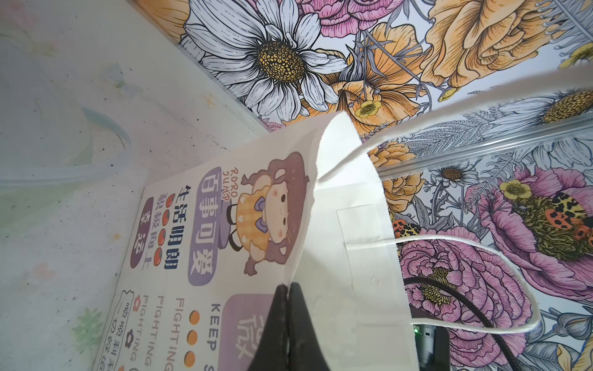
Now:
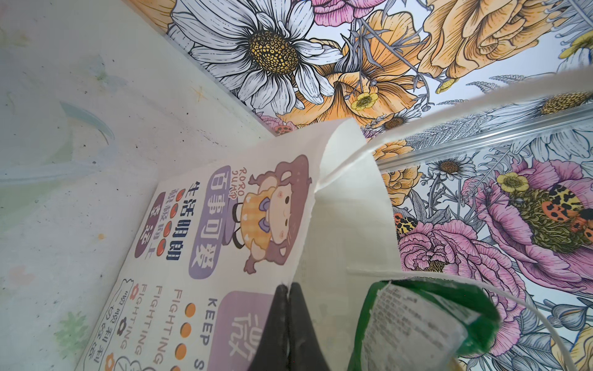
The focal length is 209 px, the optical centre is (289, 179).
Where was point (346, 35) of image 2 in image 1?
[351, 46]
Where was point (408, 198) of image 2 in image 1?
[411, 205]
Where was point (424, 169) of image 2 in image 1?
[427, 176]
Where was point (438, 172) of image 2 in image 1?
[441, 179]
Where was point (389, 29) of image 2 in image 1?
[392, 40]
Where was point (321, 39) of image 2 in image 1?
[327, 50]
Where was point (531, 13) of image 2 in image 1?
[530, 26]
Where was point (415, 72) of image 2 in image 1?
[418, 81]
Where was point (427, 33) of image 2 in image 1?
[429, 44]
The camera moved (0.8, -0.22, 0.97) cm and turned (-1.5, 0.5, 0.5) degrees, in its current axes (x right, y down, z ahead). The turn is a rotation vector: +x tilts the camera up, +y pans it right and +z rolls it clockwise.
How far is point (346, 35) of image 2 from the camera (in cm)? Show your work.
Match in image 1: (351, 46)
Lens distortion: small, but non-square pixels can throw off triangulation
Depth ≈ 38.6 cm
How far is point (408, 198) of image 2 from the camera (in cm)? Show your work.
Match in image 1: (411, 205)
Lens distortion: small
Corrected for the turn = (411, 205) rotated by (1.5, -0.5, -0.5) degrees = (408, 198)
Parallax in x = 408 - 408 = 0 px, too small to triangulate
Depth ≈ 73.4 cm
